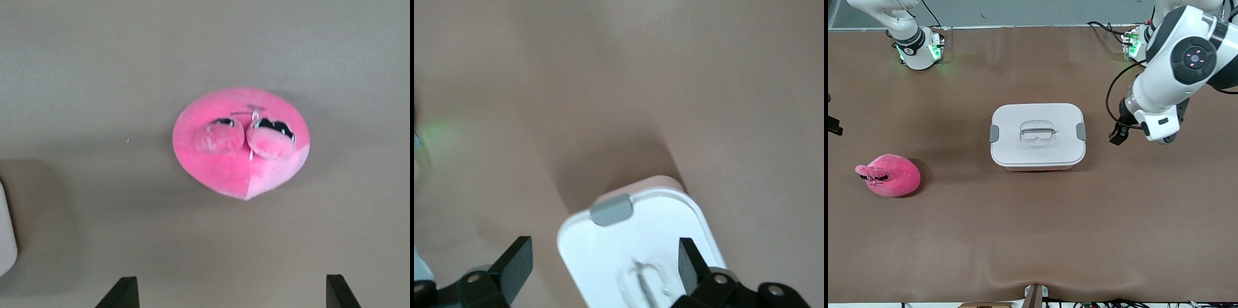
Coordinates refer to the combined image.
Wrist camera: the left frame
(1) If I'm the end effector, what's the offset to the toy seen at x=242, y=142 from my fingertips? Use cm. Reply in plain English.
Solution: Shift 0.0 centimeters right, 6.1 centimeters up and 18.8 centimeters forward.
